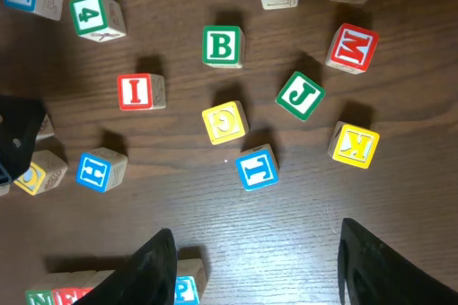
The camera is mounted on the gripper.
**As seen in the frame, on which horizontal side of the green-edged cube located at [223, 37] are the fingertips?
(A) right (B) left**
A

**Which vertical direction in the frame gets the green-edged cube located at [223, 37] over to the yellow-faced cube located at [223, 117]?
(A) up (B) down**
B

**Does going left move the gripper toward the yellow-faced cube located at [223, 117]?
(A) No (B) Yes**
B

